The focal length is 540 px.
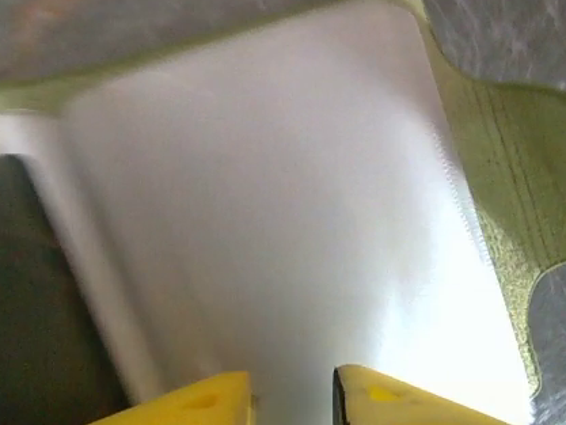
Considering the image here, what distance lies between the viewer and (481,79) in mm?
129

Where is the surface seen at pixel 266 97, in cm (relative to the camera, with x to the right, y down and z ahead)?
(-0.3, -2.3, 10.5)

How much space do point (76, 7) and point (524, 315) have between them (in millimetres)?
122

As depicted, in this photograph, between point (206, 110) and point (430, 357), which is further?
point (430, 357)

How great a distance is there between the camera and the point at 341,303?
0.367 ft

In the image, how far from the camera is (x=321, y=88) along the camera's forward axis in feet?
0.36

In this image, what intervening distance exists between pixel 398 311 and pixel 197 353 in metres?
0.04

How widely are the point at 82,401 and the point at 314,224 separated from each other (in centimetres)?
5.3

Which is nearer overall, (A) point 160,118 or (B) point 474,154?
(A) point 160,118

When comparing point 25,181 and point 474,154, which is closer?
point 25,181

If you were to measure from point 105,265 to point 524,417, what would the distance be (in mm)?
109

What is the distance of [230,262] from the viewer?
0.337 ft

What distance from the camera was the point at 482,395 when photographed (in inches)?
5.01

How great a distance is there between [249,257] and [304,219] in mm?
14

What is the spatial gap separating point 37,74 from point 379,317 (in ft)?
0.27

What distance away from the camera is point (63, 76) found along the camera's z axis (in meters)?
0.09

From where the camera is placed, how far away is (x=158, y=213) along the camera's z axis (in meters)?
0.10

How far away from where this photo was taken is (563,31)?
0.14m

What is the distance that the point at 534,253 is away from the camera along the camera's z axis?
0.13m

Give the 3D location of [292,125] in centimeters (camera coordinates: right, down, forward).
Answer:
(0.2, -1.7, 10.7)

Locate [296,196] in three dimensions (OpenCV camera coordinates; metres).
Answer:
(0.003, -0.003, 0.107)
